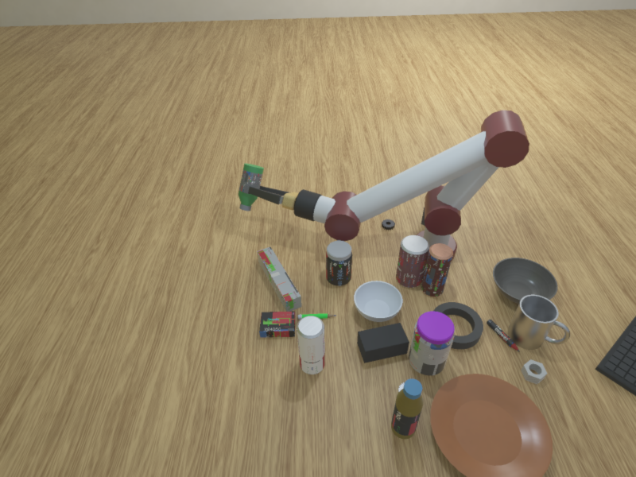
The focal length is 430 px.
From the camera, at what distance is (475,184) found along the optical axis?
0.966 meters

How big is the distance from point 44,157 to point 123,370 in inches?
40.89

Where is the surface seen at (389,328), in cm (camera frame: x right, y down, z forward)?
(15.4, 19.3, 92.6)

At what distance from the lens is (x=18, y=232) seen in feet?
4.122

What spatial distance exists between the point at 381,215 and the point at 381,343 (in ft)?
1.569

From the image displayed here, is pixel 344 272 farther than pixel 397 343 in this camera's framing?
Yes

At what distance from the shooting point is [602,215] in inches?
49.57

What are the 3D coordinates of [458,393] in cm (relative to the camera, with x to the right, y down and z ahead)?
(27.5, 30.4, 84.7)

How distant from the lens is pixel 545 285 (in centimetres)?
103.6

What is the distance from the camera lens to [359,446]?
78.8 cm

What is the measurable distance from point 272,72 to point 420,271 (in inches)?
58.30

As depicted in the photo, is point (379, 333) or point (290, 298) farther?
point (290, 298)

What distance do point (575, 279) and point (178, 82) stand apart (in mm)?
1834

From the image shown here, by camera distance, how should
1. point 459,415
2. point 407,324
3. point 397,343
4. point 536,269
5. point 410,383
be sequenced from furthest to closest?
point 536,269
point 407,324
point 397,343
point 459,415
point 410,383

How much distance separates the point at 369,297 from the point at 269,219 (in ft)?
1.353

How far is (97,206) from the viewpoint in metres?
1.343

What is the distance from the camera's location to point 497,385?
852mm

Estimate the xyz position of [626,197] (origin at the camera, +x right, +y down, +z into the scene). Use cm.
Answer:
(94.0, -12.5, 132.1)

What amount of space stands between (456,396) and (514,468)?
14.9 centimetres

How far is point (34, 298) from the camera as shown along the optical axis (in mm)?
1068

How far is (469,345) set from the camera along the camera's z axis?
3.048 ft

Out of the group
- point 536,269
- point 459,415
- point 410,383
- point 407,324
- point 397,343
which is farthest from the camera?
point 536,269
